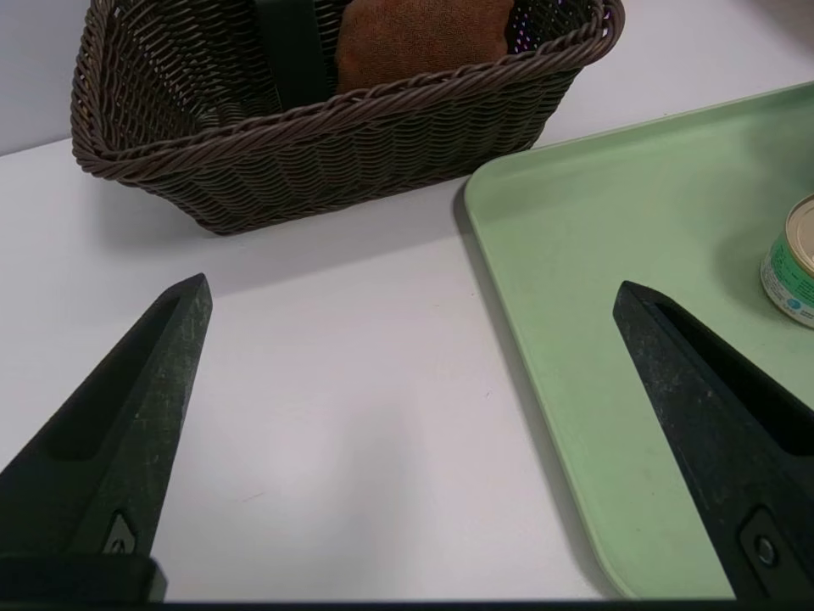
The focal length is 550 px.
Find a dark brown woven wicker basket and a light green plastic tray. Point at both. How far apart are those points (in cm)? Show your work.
Dark brown woven wicker basket: at (170, 36), depth ≈ 39.3 cm
Light green plastic tray: at (652, 202), depth ≈ 32.8 cm
Gap across the image ≈ 34.2 cm
Depth gap = 39.3 - 32.8 = 6.5 cm
Distance = sqrt(gap across the image^2 + depth gap^2) = sqrt(34.2^2 + 6.5^2) = 34.8 cm
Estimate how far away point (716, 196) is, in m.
0.32
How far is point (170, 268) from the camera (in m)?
0.36
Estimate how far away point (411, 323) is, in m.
0.31
